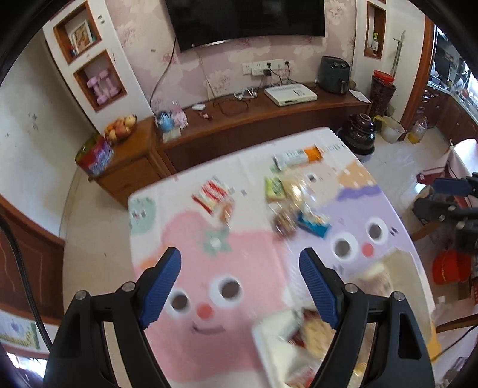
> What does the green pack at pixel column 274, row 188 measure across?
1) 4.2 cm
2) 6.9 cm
1
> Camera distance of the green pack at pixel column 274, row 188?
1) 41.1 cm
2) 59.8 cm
1
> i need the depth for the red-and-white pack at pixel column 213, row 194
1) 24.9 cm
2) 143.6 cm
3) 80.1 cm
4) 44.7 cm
4
